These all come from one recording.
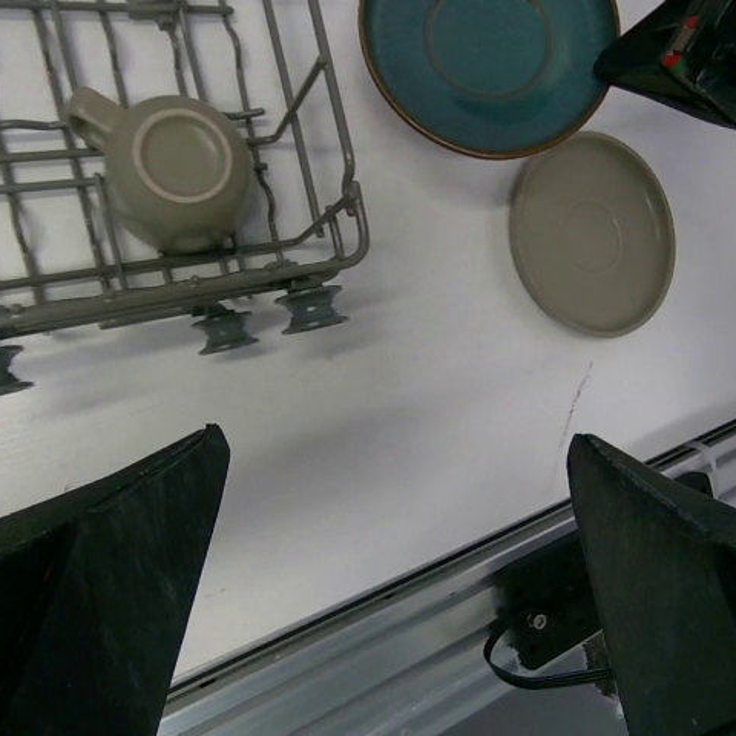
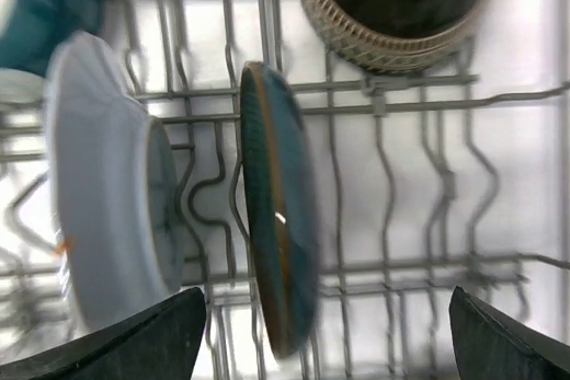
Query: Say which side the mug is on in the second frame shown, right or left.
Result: Left.
